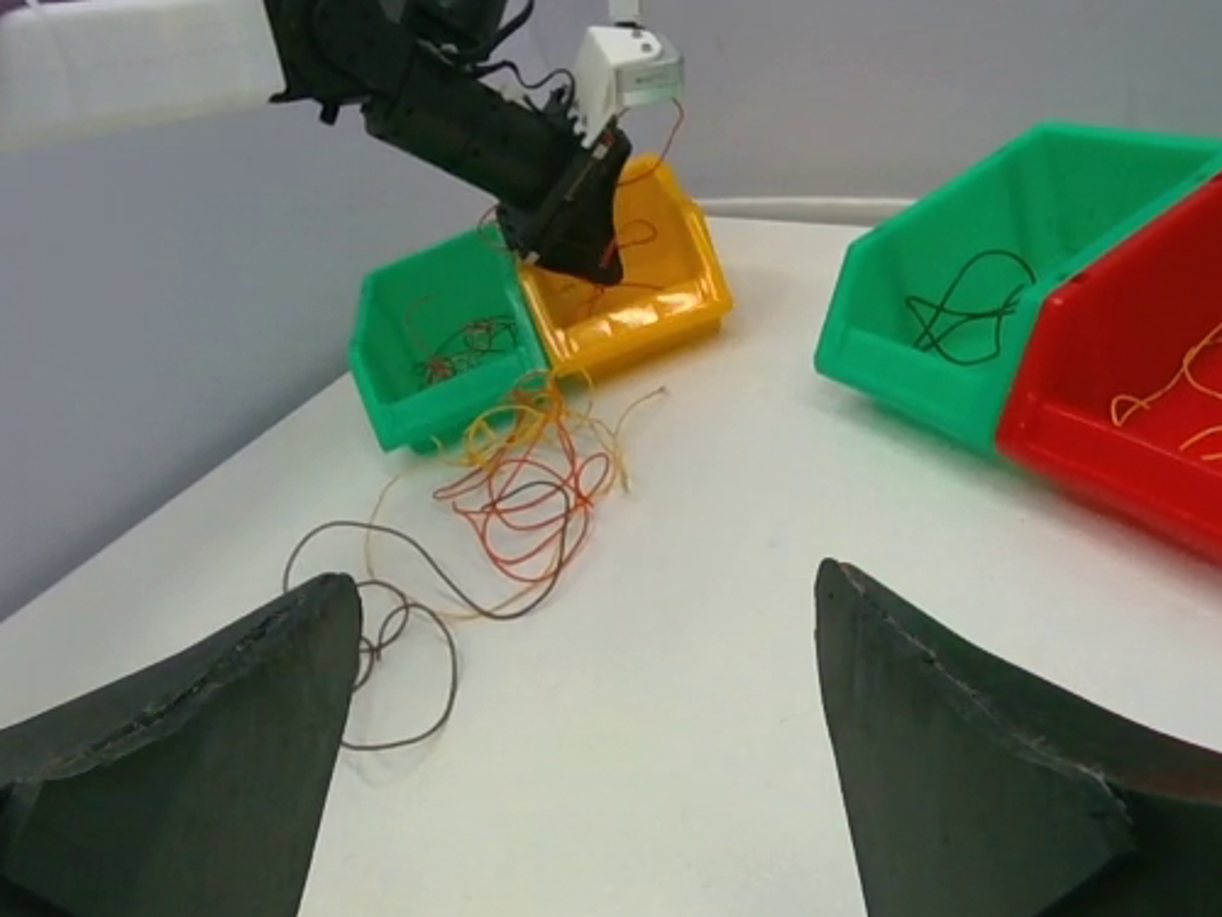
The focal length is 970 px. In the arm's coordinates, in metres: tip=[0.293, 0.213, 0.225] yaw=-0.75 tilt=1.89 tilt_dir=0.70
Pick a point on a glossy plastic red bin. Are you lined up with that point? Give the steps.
Glossy plastic red bin: at (1115, 331)
Spot straight below the gripper: below the picture
Offset right in the picture ≈ 0.180 m
Offset up in the picture ≈ 0.259 m
Picture right, in the arm's axes = (cos(yaw), sin(yaw)) = (cos(-0.75), sin(-0.75)) = (0.732, -0.682)
Picture up, in the arm's axes = (-sin(yaw), cos(yaw)) = (0.682, 0.732)
Move = offset right * picture right + offset up * picture up = 0.180 * (0.732, -0.682) + 0.259 * (0.682, 0.732) = (0.308, 0.067) m
Target = tip + move = (0.293, 0.213) + (0.308, 0.067) = (0.601, 0.280) m
Length of the move = sqrt(0.308^2 + 0.067^2) = 0.315 m
Lined up (within 0.02 m)? 0.315 >= 0.02, so no
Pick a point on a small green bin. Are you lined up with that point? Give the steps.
Small green bin: at (942, 289)
Spot straight below the gripper: below the picture
Offset right in the picture ≈ 0.137 m
Offset up in the picture ≈ 0.371 m
Picture right, in the arm's axes = (cos(yaw), sin(yaw)) = (cos(-0.75), sin(-0.75)) = (0.732, -0.682)
Picture up, in the arm's axes = (-sin(yaw), cos(yaw)) = (0.682, 0.732)
Move = offset right * picture right + offset up * picture up = 0.137 * (0.732, -0.682) + 0.371 * (0.682, 0.732) = (0.353, 0.178) m
Target = tip + move = (0.293, 0.213) + (0.353, 0.178) = (0.646, 0.391) m
Length of the move = sqrt(0.353^2 + 0.178^2) = 0.395 m
Lined up (within 0.02 m)? 0.395 >= 0.02, so no
